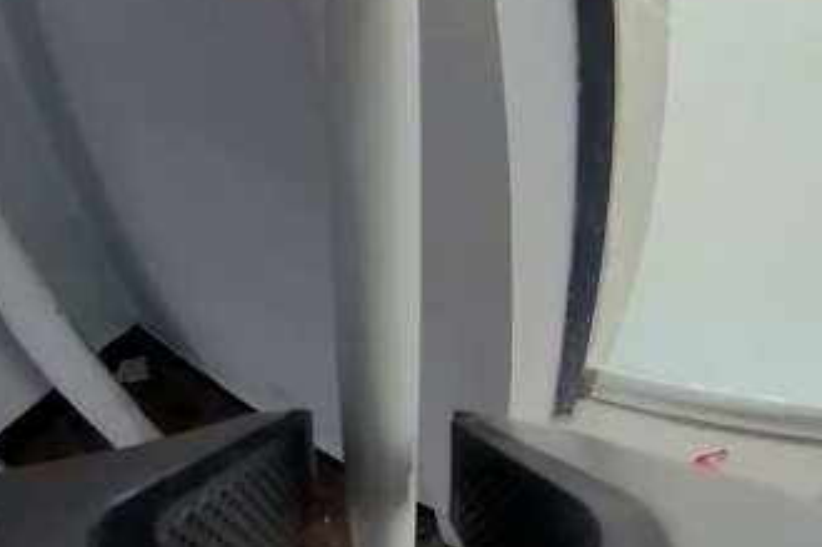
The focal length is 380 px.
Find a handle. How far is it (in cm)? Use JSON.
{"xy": [381, 228], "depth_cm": 7.3}
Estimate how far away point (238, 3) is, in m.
0.19
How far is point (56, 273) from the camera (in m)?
0.80
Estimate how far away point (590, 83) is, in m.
0.32
